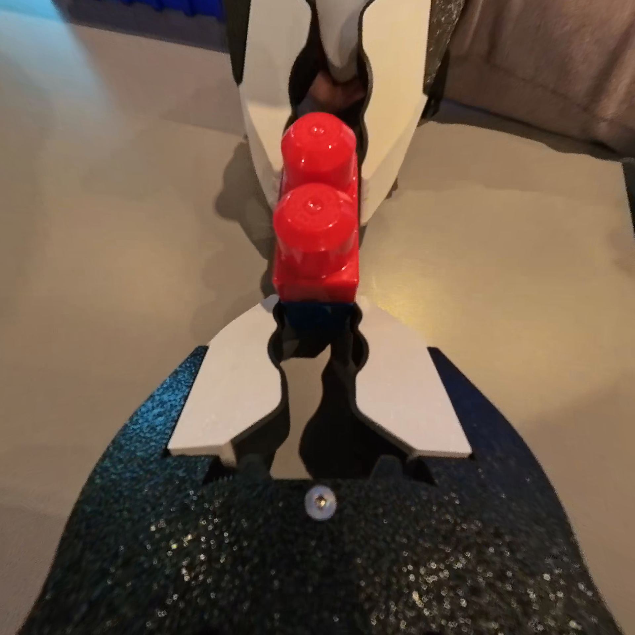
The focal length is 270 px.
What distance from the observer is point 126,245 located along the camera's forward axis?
0.17 metres

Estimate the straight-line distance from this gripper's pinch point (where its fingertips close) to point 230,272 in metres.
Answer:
0.06

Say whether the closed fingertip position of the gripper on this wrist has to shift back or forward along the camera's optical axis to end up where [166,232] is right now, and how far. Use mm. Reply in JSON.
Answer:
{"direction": "forward", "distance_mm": 26}

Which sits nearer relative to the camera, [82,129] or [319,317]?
[319,317]

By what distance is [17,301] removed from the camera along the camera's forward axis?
0.507ft

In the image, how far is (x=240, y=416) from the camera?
69 mm

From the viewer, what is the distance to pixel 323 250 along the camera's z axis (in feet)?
0.27

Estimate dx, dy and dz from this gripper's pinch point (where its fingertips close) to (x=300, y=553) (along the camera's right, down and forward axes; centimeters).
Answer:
(-0.3, 4.7, -10.1)

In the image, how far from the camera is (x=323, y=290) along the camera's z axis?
98mm

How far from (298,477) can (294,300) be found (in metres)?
0.09

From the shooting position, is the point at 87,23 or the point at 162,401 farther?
the point at 87,23

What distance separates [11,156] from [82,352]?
0.17m

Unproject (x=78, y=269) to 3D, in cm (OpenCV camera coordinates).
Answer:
(-14.5, -2.9, 16.1)

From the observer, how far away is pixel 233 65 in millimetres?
117

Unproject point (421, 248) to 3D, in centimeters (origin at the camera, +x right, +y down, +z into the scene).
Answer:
(6.5, -4.3, 16.6)

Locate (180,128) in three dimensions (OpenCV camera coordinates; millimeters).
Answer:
(-102, -141, 199)

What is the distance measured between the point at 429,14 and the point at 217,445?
170 millimetres

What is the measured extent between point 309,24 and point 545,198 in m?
0.17

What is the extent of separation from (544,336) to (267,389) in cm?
15.8

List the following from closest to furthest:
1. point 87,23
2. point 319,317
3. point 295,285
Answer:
point 295,285, point 319,317, point 87,23

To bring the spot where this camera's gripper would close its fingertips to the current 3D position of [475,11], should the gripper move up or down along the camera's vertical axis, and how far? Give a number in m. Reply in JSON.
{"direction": "up", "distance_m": 0.174}

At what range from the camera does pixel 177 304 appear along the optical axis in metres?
0.15

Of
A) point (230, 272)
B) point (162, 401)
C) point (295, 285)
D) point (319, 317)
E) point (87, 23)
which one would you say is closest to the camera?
point (162, 401)

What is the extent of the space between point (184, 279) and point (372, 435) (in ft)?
0.46

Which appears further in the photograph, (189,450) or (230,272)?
(230,272)

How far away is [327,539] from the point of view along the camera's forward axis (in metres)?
0.04

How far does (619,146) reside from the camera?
186 millimetres
